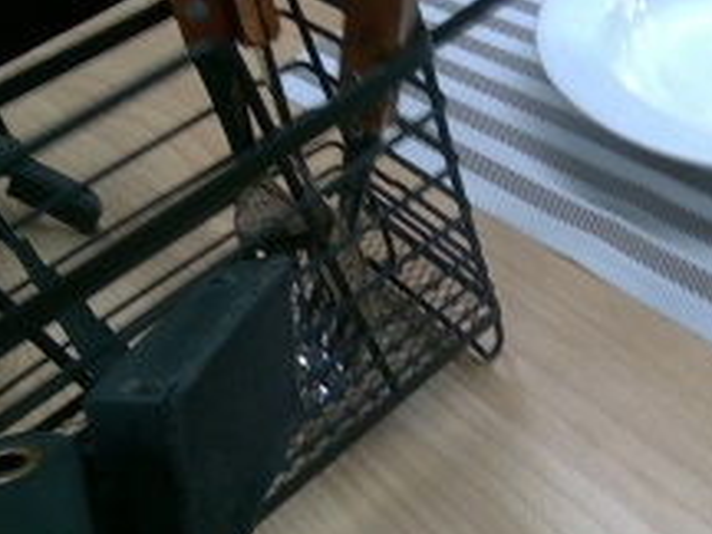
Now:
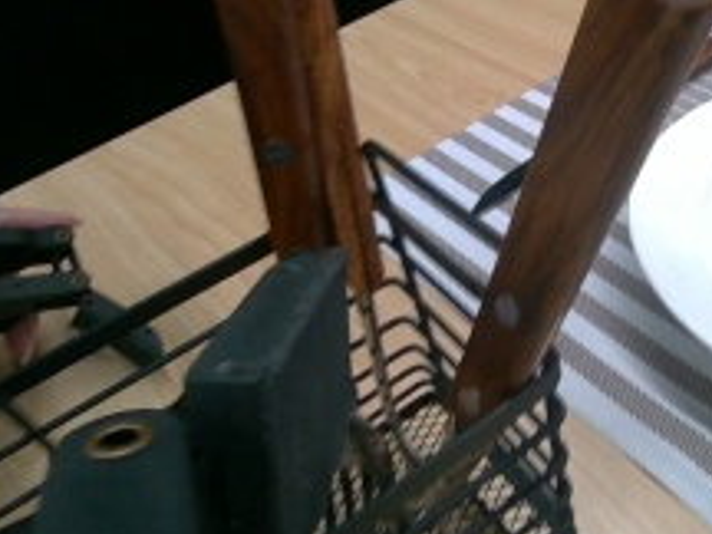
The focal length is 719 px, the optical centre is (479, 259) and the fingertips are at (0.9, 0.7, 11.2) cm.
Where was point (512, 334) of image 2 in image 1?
out of view
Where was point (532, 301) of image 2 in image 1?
out of view
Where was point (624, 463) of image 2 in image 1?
[542, 252]
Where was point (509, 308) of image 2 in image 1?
out of view
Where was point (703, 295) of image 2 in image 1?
[616, 100]
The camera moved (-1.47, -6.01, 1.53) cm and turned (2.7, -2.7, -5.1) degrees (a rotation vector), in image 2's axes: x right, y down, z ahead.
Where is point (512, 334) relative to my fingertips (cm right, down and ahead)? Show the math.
Match in image 1: out of view, so can't triangulate
Estimated depth ≈ 12.7 cm
Right of the camera = (x - centre x) * depth / focal length = (512 - 479) * 12.7 / 719 = 0.6 cm
Down from the camera = (y - centre y) * depth / focal length = (334 - 259) * 12.7 / 719 = 1.3 cm
From the fingertips = (right, down, depth) - fingertips = (0.6, 1.3, 12.7) - (0.9, 0.7, 11.2) = (-0.3, 0.6, 1.5) cm
Between the fingers? maybe
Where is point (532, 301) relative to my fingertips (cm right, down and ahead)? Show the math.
Match in image 1: out of view, so can't triangulate
Estimated depth ≈ 12.1 cm
Right of the camera = (x - centre x) * depth / focal length = (532 - 479) * 12.1 / 719 = 0.9 cm
Down from the camera = (y - centre y) * depth / focal length = (301 - 259) * 12.1 / 719 = 0.7 cm
From the fingertips = (right, down, depth) - fingertips = (0.9, 0.7, 12.1) - (0.9, 0.7, 11.2) = (0.0, 0.0, 0.9) cm
Between the fingers? maybe
